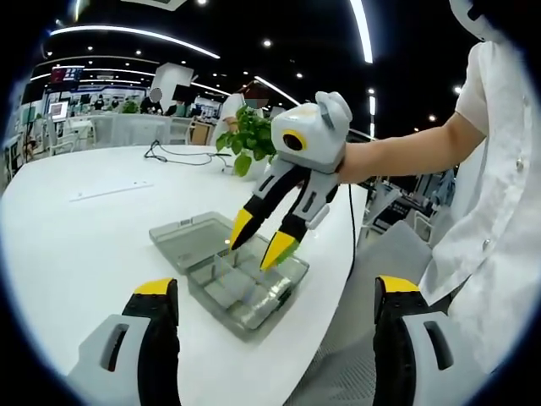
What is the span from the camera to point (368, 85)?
3.121 m

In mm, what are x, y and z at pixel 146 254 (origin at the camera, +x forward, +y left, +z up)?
(234, 215, -87)

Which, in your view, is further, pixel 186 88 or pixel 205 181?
pixel 186 88

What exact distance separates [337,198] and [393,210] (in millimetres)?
2188

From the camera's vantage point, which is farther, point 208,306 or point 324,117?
point 208,306

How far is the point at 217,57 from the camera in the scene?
11.538ft

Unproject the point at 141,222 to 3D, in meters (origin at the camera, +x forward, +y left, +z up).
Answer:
(0.296, 0.279, -0.041)

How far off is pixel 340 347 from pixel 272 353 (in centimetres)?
9.5

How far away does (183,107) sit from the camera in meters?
3.058

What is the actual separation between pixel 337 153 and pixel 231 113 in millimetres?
1444

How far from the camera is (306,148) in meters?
0.173

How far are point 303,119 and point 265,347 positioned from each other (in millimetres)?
263

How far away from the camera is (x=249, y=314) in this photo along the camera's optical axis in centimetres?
20.8

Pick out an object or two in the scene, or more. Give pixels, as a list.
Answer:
- box (211,292)

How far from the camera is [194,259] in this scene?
0.236m

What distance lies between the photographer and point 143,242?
0.827ft

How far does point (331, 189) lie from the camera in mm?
190

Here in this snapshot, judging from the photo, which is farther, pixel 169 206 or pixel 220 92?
pixel 220 92
